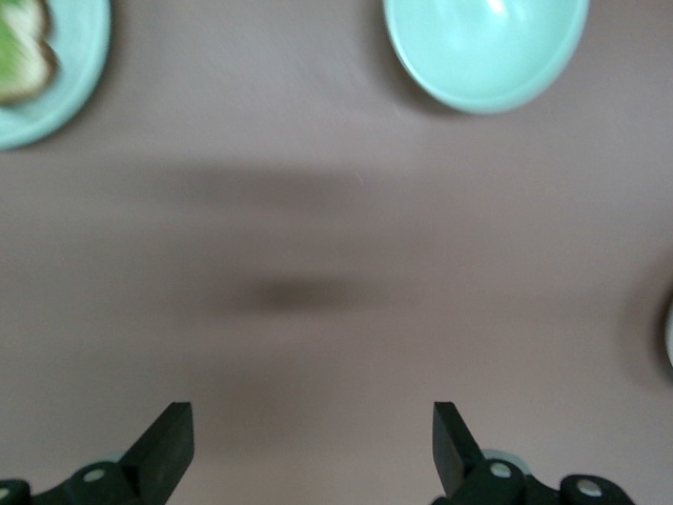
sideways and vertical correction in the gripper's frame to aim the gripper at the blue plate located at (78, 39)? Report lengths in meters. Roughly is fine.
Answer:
left 0.17 meters, then up 0.20 meters
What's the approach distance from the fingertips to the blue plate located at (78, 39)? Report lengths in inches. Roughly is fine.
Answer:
approximately 5 inches
